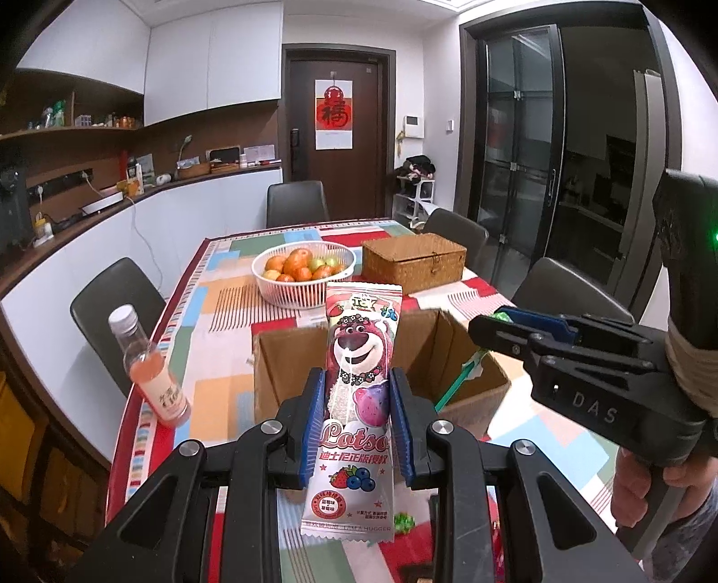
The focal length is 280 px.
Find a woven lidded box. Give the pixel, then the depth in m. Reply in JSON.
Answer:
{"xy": [414, 260], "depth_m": 0.633}

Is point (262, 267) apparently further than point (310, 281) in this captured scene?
Yes

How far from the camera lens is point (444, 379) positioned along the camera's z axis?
35.5cm

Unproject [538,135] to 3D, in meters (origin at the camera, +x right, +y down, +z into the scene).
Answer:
(1.041, -0.923, 1.173)

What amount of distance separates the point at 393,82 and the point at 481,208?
1.336 metres

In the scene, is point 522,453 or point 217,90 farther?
point 217,90

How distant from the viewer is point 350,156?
7.568ft

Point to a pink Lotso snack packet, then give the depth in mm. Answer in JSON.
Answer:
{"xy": [360, 391], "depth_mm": 109}

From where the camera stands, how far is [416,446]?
72 millimetres

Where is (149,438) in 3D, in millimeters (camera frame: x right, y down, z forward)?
(-320, 218, 286)

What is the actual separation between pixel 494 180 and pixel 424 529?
197.5 centimetres

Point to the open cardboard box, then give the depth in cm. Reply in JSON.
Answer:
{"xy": [287, 359], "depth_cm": 31.4}

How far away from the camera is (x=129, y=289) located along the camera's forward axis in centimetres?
67.4

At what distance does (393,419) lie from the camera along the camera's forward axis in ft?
0.326

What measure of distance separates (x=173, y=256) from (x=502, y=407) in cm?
209.2

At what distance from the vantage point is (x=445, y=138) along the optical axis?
1.894 metres

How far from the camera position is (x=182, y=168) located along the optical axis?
5.233ft

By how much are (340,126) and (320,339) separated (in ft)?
7.807

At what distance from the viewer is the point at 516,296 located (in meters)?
0.725
